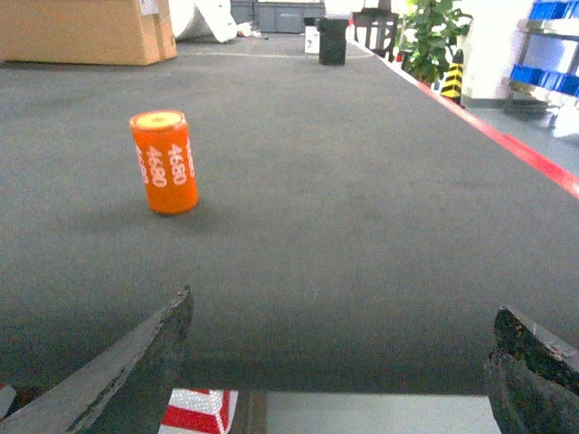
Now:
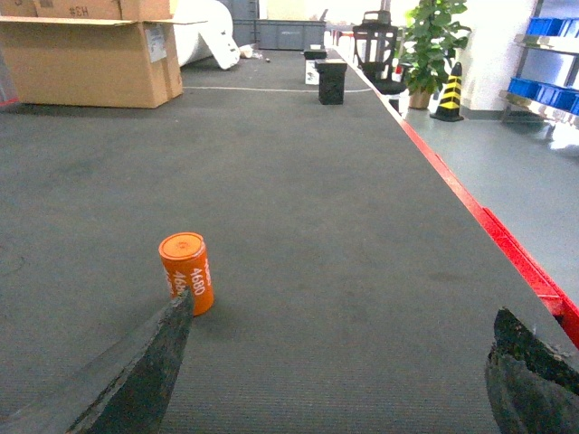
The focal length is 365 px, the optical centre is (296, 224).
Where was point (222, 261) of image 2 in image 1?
[210, 171]
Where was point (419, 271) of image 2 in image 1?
[438, 180]
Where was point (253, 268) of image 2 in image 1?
[246, 176]
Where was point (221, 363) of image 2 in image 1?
[203, 253]
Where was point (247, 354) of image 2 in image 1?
[236, 246]
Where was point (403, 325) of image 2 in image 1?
[424, 222]
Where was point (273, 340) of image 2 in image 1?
[269, 234]
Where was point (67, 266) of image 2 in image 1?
[29, 173]
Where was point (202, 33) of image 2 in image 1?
[198, 4]
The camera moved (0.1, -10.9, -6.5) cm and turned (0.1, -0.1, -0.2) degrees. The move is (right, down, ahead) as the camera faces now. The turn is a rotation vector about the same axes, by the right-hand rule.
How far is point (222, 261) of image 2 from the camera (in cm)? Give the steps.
In image 1: (210, 171)
Lens distortion: small
Without the rotation = (210, 171) rotated by (-0.1, 0.1, 0.2) degrees = (211, 171)
Parallax in y = 171 − 261 = -90 px
Pixels from centre = 171 − 224 = -53 px
Depth = (focal length × move down − pixels from centre × move ahead) / parallax = (365 × (-10.9) − (-53) × (-6.5)) / (-90) = (-3978.5 − 344.5) / (-90) = -4323 / (-90) = 48.0 cm
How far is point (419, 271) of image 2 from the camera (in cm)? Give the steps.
In image 1: (438, 180)
Lens distortion: small
Without the rotation = (438, 180) rotated by (-0.1, 0.1, 0.2) degrees = (439, 181)
Parallax in y = 181 − 271 = -90 px
Pixels from centre = 181 − 224 = -43 px
Depth = (focal length × move down − pixels from centre × move ahead) / parallax = (365 × (-10.9) − (-43) × (-6.5)) / (-90) = (-3978.5 − 279.5) / (-90) = -4258 / (-90) = 47.3 cm
